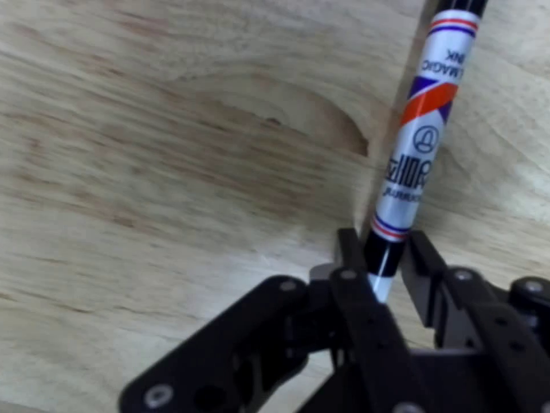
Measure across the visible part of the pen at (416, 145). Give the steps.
True size: about 1.5 cm
Opposite edges: (395, 138), (436, 152)
Apparent size = sqrt((436 - 395)^2 + (152 - 138)^2) = 43 px
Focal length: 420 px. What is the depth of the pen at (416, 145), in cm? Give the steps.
Distance from the camera = focal length * true size / apparent size = 420 * 1.5 / 43 = 14.7 cm
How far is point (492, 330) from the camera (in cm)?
9.4
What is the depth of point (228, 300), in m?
0.175
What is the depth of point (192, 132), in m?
0.152
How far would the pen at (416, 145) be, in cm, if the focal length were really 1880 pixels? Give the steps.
Distance from the camera = focal length * true size / apparent size = 1880 * 1.5 / 43 = 65.6 cm
